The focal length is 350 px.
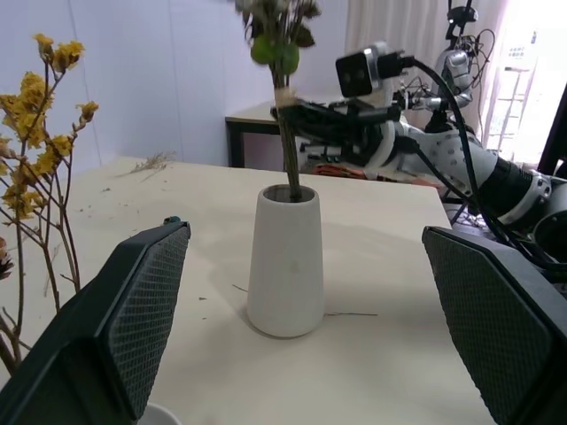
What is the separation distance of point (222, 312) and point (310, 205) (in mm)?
166

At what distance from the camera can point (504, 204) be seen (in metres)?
0.366

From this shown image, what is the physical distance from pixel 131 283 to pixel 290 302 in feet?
0.919

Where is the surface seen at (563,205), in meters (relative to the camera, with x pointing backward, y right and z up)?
(-0.343, 0.280, 0.009)

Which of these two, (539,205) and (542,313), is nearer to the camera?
(542,313)

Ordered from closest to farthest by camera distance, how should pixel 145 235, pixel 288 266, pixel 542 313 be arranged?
pixel 542 313 → pixel 145 235 → pixel 288 266

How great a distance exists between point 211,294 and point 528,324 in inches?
15.07

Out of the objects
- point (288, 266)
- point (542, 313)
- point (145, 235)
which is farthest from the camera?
point (288, 266)

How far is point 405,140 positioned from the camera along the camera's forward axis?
0.360m

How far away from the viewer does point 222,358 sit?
33.1 centimetres

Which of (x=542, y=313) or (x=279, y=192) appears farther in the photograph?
(x=279, y=192)

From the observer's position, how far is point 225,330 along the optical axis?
0.365 metres

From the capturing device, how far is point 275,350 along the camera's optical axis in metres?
0.341

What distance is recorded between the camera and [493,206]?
37.1cm

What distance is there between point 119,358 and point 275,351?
0.988 ft

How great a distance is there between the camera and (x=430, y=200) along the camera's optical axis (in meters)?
0.689

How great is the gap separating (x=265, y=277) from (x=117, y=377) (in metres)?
0.273

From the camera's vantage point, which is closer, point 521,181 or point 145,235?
point 145,235

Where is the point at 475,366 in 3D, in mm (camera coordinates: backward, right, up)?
(-75, 42, -33)

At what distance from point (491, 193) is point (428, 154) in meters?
0.077

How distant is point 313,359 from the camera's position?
0.331m

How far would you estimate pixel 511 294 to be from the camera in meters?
0.065

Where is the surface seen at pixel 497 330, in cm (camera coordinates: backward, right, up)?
(-6.9, 4.3, -2.3)
